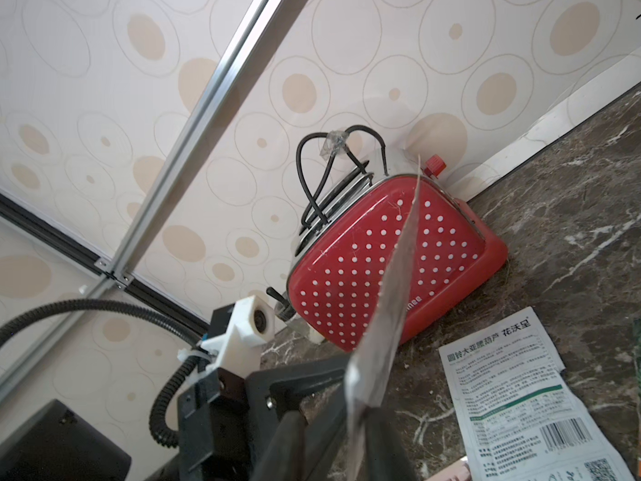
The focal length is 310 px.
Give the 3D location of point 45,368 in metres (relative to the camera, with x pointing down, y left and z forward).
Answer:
(0.247, 0.566, 0.652)

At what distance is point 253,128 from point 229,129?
1.84 inches

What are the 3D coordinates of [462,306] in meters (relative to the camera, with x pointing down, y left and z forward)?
(0.083, -0.191, 0.401)

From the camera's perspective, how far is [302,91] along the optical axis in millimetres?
521

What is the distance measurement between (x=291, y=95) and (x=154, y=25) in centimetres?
22.9

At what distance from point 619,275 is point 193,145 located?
0.62 m

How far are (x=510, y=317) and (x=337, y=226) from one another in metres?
0.22

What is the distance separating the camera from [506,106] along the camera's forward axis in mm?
484

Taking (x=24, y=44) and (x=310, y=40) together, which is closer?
(x=310, y=40)

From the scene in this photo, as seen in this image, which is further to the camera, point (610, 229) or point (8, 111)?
point (8, 111)

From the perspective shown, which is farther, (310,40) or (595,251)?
(310,40)

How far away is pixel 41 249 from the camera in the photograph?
766 mm

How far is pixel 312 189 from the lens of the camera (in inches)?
24.43

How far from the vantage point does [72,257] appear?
2.572ft

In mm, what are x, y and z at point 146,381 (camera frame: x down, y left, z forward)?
(324, 425, 764)

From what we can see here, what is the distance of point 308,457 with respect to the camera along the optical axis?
162 millimetres

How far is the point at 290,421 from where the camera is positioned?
85mm

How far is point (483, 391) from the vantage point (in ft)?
1.01

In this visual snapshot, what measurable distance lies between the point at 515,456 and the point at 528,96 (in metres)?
0.47

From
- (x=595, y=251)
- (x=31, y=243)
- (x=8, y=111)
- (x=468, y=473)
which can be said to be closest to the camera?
(x=468, y=473)

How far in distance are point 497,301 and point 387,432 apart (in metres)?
0.35

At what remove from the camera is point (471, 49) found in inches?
17.67

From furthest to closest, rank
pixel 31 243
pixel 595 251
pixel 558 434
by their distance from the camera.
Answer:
1. pixel 31 243
2. pixel 595 251
3. pixel 558 434
